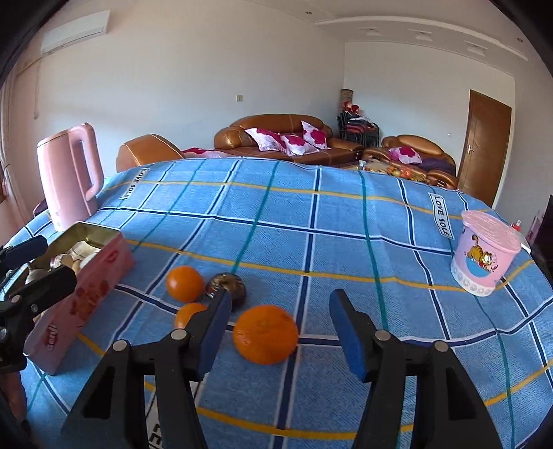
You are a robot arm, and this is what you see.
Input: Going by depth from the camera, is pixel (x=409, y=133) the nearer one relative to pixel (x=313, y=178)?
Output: No.
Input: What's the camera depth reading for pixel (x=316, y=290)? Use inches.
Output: 8.0
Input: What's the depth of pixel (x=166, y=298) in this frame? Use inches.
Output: 7.3
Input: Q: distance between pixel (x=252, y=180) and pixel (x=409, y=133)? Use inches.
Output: 157.2
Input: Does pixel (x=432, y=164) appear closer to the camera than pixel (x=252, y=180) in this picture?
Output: No.
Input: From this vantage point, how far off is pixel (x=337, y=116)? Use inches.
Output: 143.0
